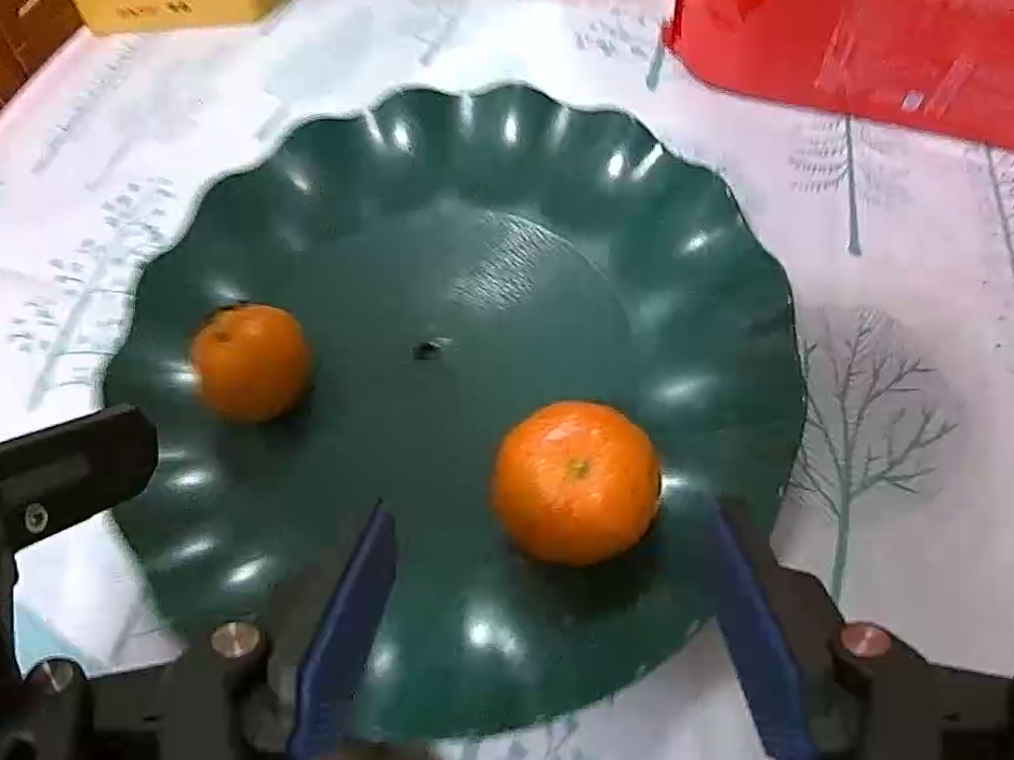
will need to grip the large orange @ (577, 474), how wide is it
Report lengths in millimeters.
45 mm
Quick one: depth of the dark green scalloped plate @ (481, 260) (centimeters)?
24.4 cm
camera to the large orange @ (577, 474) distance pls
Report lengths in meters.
0.169 m
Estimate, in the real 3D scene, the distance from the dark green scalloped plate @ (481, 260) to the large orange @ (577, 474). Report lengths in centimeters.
10.4 cm
